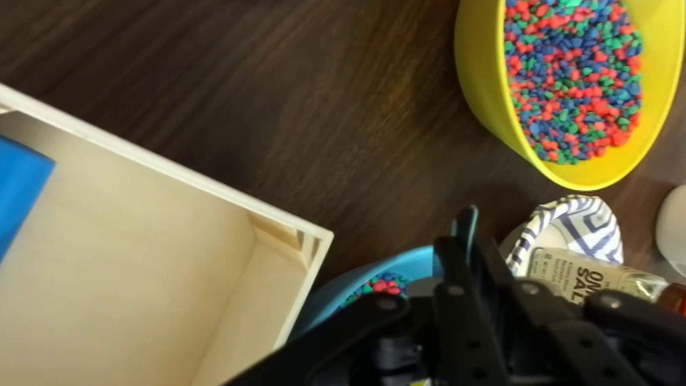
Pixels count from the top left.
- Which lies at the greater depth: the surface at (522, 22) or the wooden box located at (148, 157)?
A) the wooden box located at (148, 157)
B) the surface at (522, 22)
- B
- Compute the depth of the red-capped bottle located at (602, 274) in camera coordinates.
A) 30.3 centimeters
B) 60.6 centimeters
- A
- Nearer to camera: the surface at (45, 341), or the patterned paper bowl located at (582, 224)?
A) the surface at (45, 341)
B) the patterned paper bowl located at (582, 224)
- A
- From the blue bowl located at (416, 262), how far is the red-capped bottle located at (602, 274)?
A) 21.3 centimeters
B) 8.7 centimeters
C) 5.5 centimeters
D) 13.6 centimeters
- D
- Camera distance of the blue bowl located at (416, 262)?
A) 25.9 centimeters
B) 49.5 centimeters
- A
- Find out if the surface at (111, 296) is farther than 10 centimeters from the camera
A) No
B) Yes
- B
